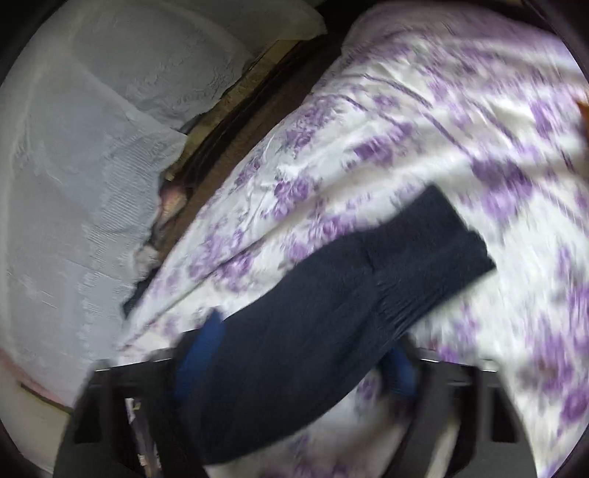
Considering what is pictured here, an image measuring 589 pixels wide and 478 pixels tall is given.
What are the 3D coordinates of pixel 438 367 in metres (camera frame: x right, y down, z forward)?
(0.051, 0.042, 0.060)

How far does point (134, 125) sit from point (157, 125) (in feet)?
0.168

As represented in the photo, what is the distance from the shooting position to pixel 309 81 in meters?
0.355

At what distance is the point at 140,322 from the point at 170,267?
0.125m

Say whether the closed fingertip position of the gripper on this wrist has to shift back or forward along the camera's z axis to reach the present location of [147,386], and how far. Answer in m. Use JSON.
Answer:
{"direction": "back", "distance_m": 0.076}

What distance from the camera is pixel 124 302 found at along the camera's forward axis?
490 millimetres

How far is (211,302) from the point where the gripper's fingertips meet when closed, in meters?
0.081

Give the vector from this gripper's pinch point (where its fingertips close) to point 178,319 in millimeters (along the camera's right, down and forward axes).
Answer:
(-120, 34, 66)

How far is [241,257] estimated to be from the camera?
157 mm

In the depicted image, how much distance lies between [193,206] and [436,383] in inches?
18.64

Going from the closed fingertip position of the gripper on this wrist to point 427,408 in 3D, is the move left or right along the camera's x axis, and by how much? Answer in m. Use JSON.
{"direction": "right", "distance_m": 0.037}

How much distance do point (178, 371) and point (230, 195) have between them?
179 millimetres

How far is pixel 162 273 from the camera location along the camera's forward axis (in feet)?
0.839

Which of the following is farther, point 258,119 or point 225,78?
point 258,119

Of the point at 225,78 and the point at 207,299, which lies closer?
the point at 207,299

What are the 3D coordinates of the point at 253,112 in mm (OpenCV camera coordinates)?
(-87, -270, 379)

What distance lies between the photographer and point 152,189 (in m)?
0.375

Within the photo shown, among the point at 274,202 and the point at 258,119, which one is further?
the point at 258,119

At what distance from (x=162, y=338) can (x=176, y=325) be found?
0.049 meters

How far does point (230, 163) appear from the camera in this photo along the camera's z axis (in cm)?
40.6

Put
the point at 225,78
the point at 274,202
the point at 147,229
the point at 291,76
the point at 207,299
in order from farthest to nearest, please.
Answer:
the point at 147,229 → the point at 291,76 → the point at 225,78 → the point at 207,299 → the point at 274,202

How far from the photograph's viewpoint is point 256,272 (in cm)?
14.8

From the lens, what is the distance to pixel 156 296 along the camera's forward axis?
24.1cm

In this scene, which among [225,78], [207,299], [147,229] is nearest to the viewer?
[207,299]

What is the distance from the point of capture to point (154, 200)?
15.30 inches

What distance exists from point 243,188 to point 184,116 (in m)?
0.256

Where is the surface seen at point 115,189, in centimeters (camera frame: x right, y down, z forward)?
(-37.3, -12.3, 34.1)
